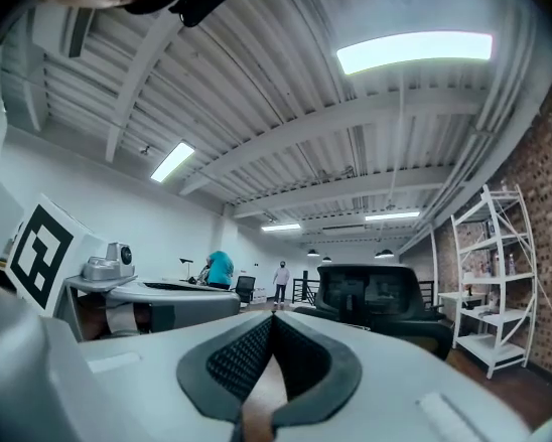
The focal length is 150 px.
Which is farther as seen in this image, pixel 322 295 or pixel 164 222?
pixel 164 222

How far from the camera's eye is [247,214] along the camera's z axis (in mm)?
4125

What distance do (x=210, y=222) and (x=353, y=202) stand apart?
12.725 ft

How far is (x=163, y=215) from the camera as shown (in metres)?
2.949

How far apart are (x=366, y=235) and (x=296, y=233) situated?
7.972 feet

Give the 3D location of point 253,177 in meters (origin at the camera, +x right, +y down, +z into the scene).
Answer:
(-0.477, -0.920, 3.148)

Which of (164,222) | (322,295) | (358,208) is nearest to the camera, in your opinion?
(322,295)

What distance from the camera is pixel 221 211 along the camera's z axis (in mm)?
4273

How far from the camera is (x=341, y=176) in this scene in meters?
2.835

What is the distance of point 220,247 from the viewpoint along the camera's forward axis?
13.038ft

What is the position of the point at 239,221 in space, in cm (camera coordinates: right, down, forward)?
(-113.4, -0.7, 460.4)

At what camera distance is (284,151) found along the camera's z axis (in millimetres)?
2391

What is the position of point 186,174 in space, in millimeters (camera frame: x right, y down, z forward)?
(-1976, -1059, 3060)

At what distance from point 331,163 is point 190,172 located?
9.371 feet

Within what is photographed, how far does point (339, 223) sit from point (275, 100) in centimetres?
399.3

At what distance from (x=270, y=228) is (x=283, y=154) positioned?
222.7cm

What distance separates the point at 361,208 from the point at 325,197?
5.856 ft

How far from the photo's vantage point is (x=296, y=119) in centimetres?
175.5

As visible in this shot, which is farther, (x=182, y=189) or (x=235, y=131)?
(x=182, y=189)

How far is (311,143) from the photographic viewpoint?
217.6cm

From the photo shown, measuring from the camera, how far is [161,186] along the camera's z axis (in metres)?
2.931

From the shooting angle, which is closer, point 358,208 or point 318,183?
point 318,183

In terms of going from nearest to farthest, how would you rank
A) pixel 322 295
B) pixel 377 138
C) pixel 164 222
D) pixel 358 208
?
pixel 322 295, pixel 377 138, pixel 164 222, pixel 358 208
